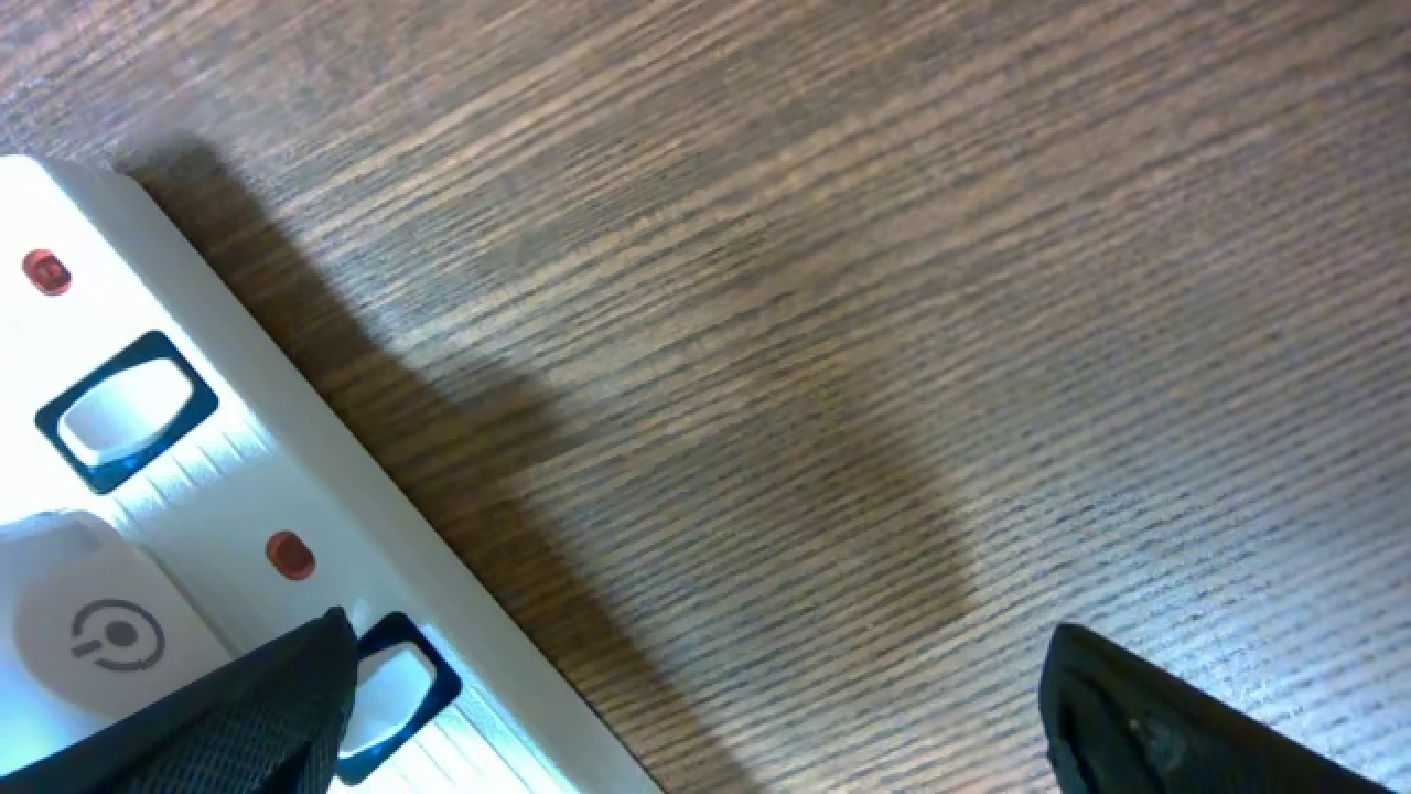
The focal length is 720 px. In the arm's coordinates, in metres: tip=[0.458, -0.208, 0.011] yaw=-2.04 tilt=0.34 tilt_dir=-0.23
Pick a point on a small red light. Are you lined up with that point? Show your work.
Small red light: pixel (47, 272)
Spot straight below the gripper: (710, 594)
Offset right in the image ≈ -0.096 m
Offset up in the image ≈ 0.051 m
Image right, in the arm's axes = (cos(yaw), sin(yaw)) = (cos(-2.04), sin(-2.04)) = (-0.452, -0.892)
Image up, in the arm's axes = (-sin(yaw), cos(yaw)) = (0.892, -0.452)
Move = offset right × image right + offset up × image up = -0.096 × (-0.452, -0.892) + 0.051 × (0.892, -0.452) = (0.089, 0.063) m
Goal = tip + move = (0.458, -0.208) + (0.089, 0.063) = (0.547, -0.145) m
Length of the move = √(0.089² + 0.063²) = 0.109 m
Lined up (within 0.02 m)? 0.109 ≥ 0.02, so no
